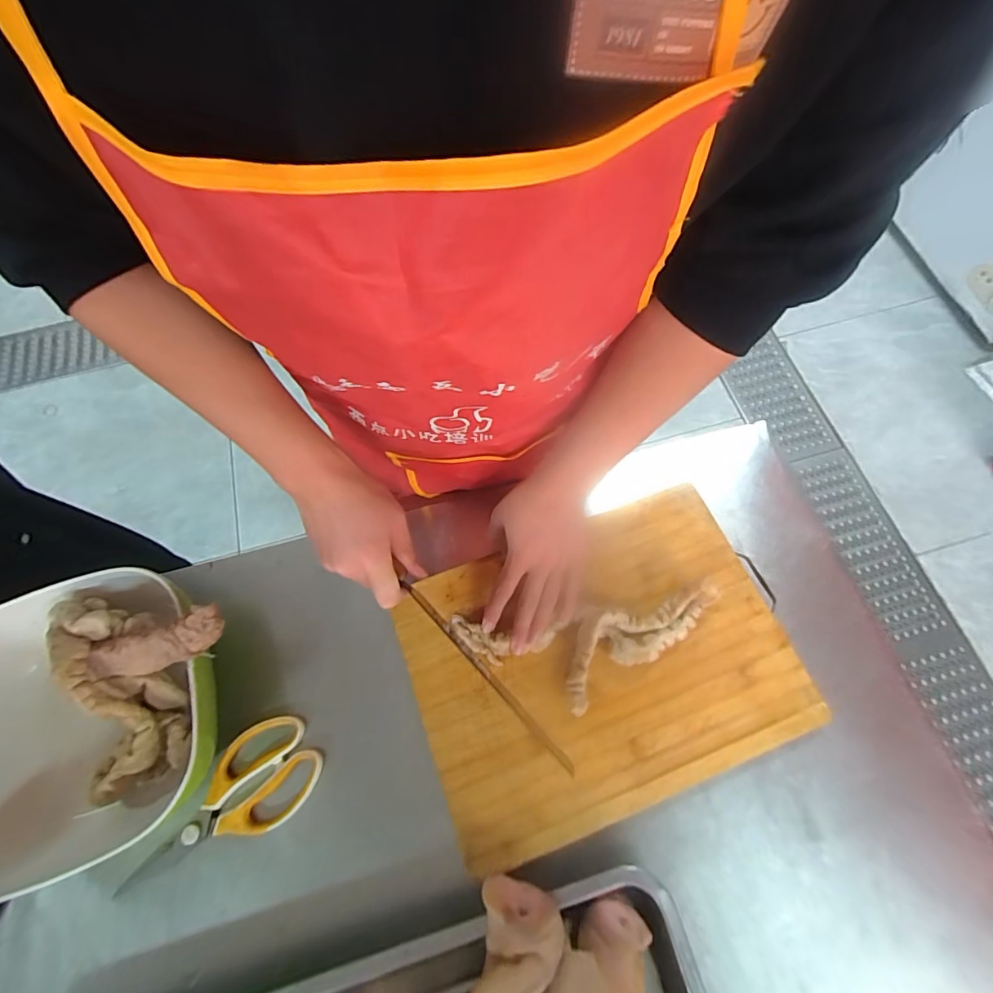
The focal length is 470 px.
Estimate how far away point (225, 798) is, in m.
0.457
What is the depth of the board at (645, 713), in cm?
48.8
